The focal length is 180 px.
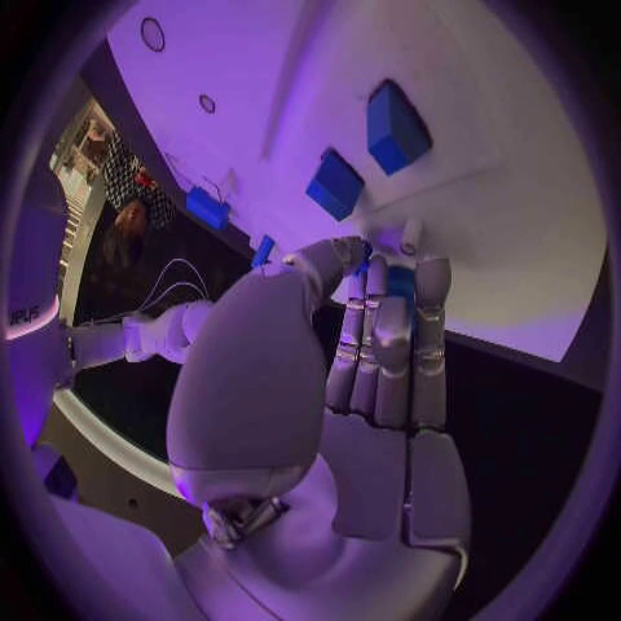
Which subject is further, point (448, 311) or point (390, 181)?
point (448, 311)

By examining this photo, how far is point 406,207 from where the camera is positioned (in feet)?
0.254

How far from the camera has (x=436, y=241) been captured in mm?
82

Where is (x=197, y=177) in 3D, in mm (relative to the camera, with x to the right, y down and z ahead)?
(-112, -103, 131)

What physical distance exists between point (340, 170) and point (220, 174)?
0.384ft

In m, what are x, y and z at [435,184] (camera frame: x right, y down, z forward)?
(0.051, -0.042, 0.054)

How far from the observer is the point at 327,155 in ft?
0.227

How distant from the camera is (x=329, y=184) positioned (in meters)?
0.070

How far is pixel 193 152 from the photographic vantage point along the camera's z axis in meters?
0.110

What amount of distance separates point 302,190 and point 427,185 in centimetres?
8.2

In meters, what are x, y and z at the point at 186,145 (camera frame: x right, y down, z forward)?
(-0.112, -0.118, 0.106)

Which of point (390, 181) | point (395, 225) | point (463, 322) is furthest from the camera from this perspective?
point (463, 322)

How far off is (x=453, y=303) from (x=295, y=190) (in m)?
0.147

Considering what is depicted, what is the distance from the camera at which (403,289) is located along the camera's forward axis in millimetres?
120

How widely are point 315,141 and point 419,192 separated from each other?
0.054 m

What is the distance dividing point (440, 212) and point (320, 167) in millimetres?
60

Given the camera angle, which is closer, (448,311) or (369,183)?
(369,183)

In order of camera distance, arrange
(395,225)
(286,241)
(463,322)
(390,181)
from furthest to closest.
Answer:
(286,241), (463,322), (395,225), (390,181)

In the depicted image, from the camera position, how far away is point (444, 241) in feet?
0.255

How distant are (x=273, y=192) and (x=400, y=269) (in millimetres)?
115

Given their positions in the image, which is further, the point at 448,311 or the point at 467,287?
the point at 448,311

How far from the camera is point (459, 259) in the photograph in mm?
79

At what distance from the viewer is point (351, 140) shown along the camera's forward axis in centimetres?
6.1
